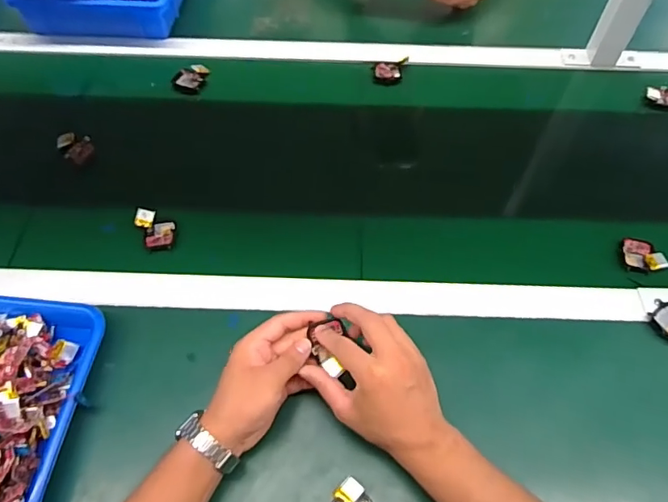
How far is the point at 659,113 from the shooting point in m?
0.695

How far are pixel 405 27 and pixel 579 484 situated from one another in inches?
29.21

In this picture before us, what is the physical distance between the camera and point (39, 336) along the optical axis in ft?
1.606

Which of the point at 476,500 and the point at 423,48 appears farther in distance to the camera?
the point at 423,48

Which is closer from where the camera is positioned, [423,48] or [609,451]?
[609,451]

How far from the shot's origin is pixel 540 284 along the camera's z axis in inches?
23.35

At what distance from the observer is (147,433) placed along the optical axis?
1.536 ft

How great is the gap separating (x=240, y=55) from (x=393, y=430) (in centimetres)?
61.2

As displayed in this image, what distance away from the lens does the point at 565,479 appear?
0.431 meters

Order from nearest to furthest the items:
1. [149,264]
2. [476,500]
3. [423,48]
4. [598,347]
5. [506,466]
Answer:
[476,500] < [506,466] < [598,347] < [149,264] < [423,48]

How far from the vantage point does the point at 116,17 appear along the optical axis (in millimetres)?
762

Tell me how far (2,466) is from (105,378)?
4.14 inches

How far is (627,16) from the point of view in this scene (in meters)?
0.689

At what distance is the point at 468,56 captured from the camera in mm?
763

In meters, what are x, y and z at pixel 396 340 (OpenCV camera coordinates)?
(0.054, 0.078, 0.412)

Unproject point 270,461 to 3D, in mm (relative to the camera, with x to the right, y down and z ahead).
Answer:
(-58, 195, 439)

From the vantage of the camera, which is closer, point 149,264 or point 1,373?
point 1,373

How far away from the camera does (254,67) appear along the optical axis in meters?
0.758

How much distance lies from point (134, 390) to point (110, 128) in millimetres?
459

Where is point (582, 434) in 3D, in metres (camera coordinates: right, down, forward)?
(0.241, 0.177, 0.453)

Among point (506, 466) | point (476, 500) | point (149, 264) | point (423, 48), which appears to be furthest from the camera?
point (423, 48)

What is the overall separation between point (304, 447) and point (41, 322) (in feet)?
0.984

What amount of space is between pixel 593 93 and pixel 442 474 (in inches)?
25.52
